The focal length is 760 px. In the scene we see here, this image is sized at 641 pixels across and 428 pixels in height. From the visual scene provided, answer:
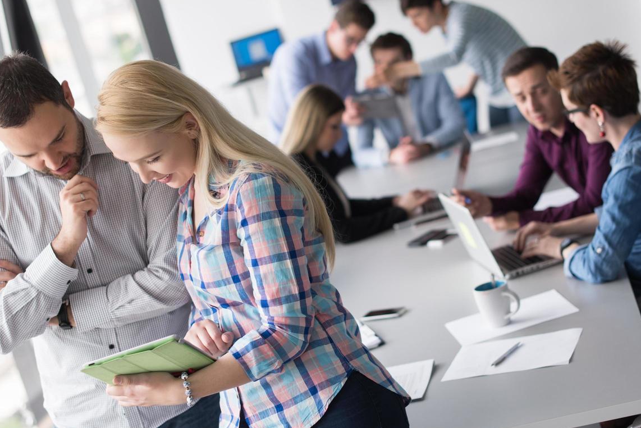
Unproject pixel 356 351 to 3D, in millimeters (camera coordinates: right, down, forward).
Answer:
(69, 265, 1482)

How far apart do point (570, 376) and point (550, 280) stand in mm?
624

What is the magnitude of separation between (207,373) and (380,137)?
18.2ft

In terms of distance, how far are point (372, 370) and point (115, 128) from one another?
67 cm

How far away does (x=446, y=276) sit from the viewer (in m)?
2.49

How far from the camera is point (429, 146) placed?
4402 millimetres

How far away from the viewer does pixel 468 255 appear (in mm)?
2641

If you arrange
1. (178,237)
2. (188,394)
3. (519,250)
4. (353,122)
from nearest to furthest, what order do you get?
(188,394), (178,237), (519,250), (353,122)

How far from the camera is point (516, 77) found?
10.1 feet

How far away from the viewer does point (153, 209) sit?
1.75m

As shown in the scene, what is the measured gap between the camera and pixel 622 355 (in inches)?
66.5

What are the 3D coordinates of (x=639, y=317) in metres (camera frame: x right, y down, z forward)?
(0.77, 0.25, 1.86)

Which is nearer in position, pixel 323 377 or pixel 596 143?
pixel 323 377

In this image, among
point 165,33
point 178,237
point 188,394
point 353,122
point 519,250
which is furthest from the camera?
point 165,33

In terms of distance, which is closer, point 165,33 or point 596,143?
point 596,143

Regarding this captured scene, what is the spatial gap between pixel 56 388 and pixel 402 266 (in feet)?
4.36

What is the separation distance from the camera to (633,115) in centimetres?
228

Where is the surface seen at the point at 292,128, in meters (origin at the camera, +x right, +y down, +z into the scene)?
(-0.12, -0.36, 3.18)

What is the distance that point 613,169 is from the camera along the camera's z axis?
219 centimetres

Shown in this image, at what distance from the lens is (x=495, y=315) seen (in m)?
2.00

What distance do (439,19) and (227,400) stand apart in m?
3.40

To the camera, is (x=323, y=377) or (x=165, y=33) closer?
(x=323, y=377)

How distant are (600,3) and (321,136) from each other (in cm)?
386
